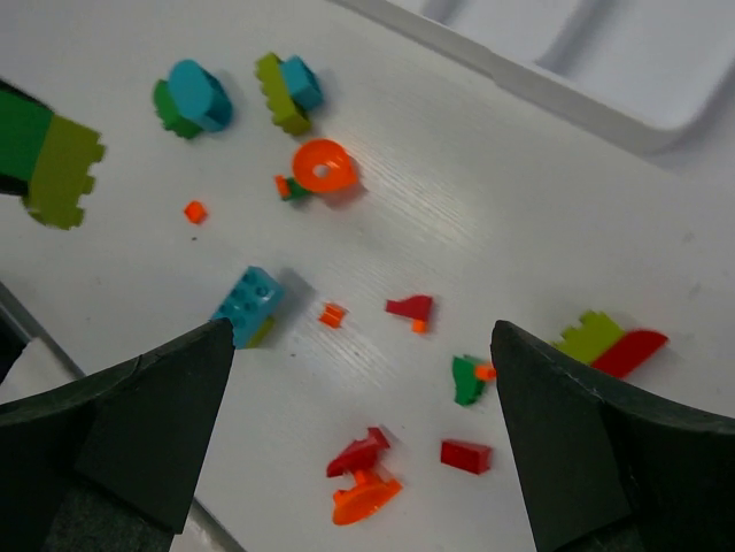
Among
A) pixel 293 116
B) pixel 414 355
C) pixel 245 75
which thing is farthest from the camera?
pixel 245 75

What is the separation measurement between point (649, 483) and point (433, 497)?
30.5 cm

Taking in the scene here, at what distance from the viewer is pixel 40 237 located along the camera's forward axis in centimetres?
49.7

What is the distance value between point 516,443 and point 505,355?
24 millimetres

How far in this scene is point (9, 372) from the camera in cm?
48.2

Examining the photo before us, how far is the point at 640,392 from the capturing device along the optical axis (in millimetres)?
86

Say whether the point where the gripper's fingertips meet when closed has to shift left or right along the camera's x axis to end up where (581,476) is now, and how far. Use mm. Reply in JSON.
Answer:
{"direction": "right", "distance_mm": 44}

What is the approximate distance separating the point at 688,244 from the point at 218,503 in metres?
0.423

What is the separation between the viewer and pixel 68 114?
0.502m

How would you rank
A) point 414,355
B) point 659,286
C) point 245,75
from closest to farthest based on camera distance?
point 659,286 < point 414,355 < point 245,75

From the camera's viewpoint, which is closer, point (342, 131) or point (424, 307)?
point (424, 307)

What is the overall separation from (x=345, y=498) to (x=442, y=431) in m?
0.085

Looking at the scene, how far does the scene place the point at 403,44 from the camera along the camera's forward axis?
379 mm

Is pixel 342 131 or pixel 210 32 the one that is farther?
pixel 210 32

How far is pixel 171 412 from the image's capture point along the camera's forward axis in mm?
107

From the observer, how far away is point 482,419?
0.330m

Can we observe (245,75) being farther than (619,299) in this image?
Yes

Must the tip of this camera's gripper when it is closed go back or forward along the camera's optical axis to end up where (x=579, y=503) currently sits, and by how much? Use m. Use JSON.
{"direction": "back", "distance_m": 0.065}

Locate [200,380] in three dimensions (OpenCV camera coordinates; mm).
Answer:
(-48, 29, 123)

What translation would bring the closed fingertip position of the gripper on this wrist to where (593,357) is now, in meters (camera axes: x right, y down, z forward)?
(0.142, 0.034, 0.133)

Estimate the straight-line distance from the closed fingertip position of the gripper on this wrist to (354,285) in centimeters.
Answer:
22.3

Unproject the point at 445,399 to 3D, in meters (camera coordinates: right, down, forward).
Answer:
(0.051, 0.095, 0.340)

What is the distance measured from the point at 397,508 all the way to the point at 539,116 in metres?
0.316

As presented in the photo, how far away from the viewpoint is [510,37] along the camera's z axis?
1.137 ft

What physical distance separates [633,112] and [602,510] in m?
0.274

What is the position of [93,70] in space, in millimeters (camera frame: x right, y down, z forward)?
(-314, -225, 495)

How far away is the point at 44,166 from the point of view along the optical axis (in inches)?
7.48
